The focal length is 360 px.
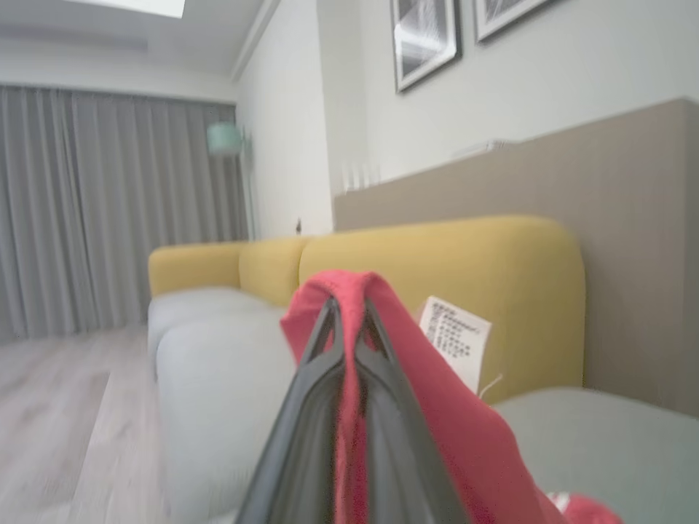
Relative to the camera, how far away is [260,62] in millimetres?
2767

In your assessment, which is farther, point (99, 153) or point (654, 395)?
point (99, 153)

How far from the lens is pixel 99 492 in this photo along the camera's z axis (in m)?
0.92

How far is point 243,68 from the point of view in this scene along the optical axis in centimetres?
313.2

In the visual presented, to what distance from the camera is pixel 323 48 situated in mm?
1922

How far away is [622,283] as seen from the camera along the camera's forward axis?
78.3 cm

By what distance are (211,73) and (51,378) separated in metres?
2.88

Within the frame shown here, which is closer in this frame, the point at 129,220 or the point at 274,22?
the point at 274,22

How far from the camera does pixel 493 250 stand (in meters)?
0.75

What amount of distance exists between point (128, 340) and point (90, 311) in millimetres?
761

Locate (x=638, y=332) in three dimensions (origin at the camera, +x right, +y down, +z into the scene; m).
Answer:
(0.633, 0.153, 0.757)

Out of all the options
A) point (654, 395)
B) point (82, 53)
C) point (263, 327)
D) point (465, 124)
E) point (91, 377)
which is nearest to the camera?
point (654, 395)

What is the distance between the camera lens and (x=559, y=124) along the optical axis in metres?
1.14

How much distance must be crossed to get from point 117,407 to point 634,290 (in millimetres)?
1829

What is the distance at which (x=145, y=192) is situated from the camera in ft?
10.30

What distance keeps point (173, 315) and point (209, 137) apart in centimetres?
190.5

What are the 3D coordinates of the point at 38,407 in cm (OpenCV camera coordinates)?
(-136.0, 63.5, 146.7)

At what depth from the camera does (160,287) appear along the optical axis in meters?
2.47

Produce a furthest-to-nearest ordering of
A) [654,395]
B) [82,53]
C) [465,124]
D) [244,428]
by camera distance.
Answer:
[82,53]
[465,124]
[654,395]
[244,428]

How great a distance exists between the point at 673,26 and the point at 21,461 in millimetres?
2266

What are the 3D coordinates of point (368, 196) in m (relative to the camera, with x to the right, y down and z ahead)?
(0.089, -0.300, 1.647)

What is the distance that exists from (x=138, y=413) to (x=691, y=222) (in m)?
1.82
